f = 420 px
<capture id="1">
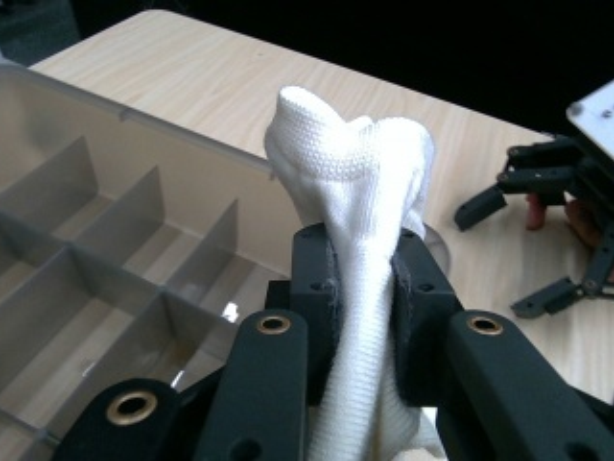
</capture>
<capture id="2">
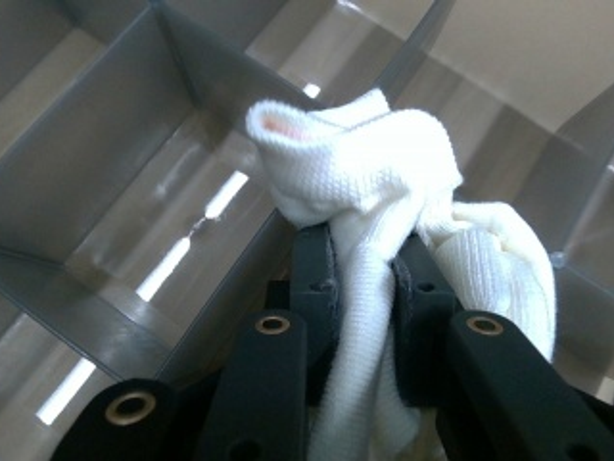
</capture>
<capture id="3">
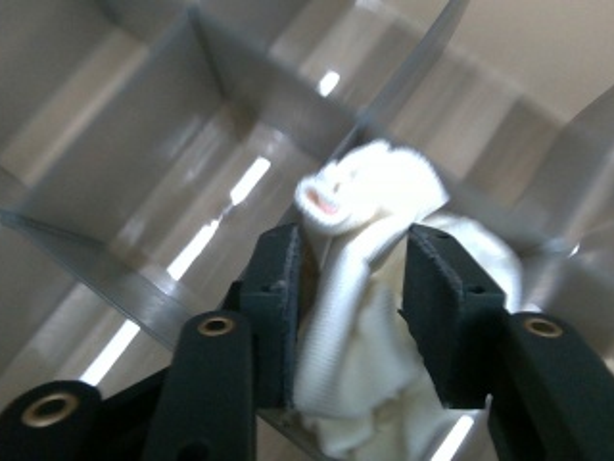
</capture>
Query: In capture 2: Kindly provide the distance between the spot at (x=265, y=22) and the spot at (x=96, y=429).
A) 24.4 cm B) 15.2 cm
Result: B)
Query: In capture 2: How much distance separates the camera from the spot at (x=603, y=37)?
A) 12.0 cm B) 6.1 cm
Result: A)
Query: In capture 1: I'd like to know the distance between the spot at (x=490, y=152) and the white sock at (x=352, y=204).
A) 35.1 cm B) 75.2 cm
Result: A)
